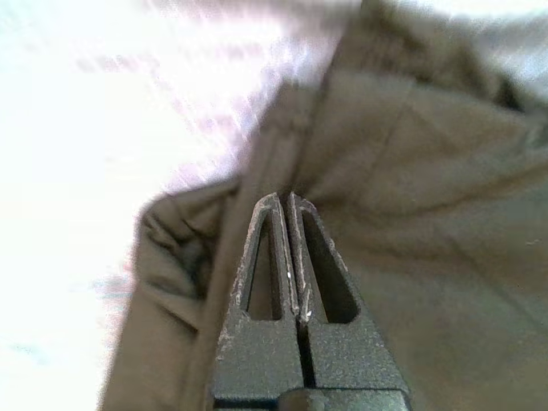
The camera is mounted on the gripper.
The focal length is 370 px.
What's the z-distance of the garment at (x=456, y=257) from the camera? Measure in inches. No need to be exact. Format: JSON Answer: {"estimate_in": 6}
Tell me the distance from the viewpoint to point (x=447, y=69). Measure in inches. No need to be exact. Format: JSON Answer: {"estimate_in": 6}
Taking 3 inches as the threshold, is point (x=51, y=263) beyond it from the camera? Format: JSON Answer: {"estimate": true}
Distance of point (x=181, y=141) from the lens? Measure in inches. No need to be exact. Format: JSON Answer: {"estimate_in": 6}
